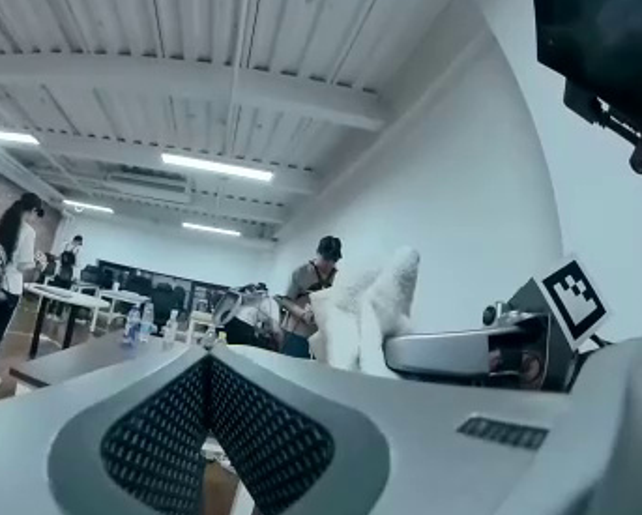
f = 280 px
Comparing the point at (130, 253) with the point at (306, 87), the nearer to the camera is the point at (306, 87).
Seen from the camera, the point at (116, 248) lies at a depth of 3.87m.
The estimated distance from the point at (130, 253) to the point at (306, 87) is 3.79m.
